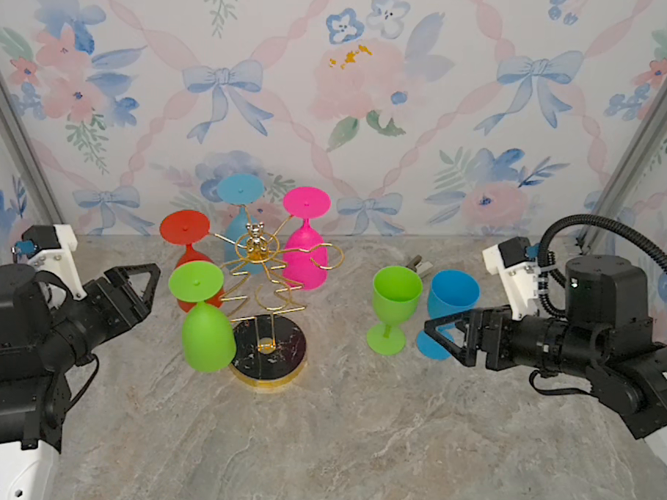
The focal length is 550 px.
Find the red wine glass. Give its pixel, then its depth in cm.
(187, 227), 82.7 cm
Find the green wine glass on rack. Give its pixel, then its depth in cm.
(208, 338), 81.8 cm
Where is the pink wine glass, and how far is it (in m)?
(307, 250), 0.807 m
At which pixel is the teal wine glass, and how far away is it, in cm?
(240, 191), 88.1 cm
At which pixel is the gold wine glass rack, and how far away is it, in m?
(269, 346), 1.024 m
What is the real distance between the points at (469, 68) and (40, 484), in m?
0.921
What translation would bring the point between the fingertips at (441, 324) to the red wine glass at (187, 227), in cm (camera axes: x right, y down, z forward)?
-34.8, -13.9, 13.2
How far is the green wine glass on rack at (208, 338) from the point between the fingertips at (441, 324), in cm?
34.0
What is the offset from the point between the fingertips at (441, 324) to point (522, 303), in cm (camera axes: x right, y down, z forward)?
7.0, -2.8, -7.8
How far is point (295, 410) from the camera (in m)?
0.978
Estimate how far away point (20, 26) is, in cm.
90.7
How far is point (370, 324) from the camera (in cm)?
108.9
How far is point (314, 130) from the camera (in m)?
1.061
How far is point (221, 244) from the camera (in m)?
0.823
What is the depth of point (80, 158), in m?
1.104
